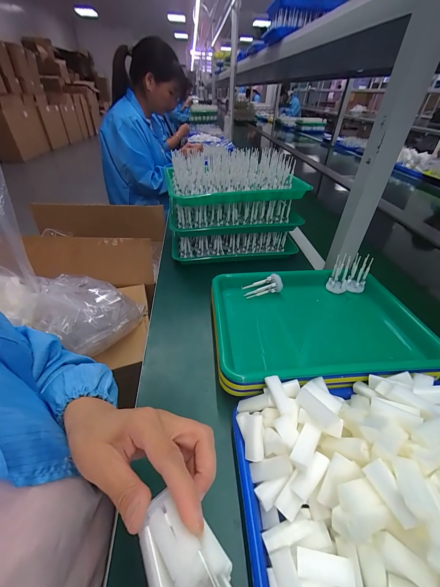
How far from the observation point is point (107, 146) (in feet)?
3.481

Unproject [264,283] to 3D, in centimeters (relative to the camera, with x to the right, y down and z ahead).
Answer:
(8.7, -2.0, 48.6)

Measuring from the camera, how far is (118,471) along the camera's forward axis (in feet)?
0.597

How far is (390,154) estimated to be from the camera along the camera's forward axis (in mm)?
408

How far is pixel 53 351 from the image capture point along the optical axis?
0.344m

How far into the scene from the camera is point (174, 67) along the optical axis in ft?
3.526

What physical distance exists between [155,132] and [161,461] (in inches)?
54.52

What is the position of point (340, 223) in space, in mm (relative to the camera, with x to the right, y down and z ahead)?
(279, -162, 570)

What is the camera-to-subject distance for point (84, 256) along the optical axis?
3.012 feet

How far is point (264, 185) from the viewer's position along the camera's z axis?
619mm

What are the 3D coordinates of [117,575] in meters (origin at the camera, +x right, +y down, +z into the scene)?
(-0.098, 0.271, 0.237)

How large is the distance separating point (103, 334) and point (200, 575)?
56.8 cm

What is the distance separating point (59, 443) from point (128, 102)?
1267mm

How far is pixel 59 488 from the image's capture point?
0.678 ft

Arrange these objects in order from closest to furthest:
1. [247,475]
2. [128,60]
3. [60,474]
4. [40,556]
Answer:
1. [40,556]
2. [60,474]
3. [247,475]
4. [128,60]

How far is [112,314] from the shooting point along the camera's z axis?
2.028ft

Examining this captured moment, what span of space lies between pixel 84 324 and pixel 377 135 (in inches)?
27.35

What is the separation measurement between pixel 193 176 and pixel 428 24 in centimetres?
43.7

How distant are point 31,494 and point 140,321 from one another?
58.7cm

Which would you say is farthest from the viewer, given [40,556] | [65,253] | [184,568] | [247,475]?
[65,253]

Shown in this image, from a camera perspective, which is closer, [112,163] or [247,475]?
[247,475]

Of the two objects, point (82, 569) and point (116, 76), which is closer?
point (82, 569)

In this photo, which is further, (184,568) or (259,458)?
(259,458)
